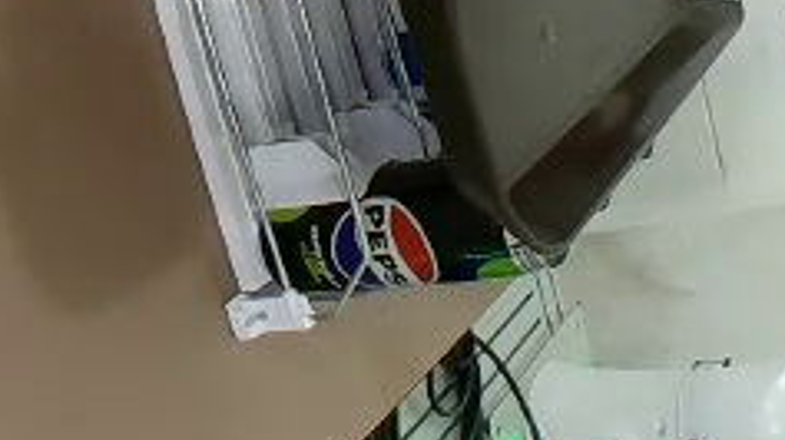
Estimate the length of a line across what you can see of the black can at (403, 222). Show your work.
True size ~ 5.1 cm
Endpoints: (398, 162), (408, 281)
Size in the image = sqrt((408 - 398)**2 + (281 - 162)**2) = 119 px
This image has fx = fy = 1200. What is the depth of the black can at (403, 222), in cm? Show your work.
Depth = focal length * true size / size in the image = 1200 * 5.1 / 119 = 51.4 cm
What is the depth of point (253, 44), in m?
0.557
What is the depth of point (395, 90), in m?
0.662
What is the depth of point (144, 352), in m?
0.473
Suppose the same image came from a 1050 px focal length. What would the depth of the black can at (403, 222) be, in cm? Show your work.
Depth = focal length * true size / size in the image = 1050 * 5.1 / 119 = 45.0 cm
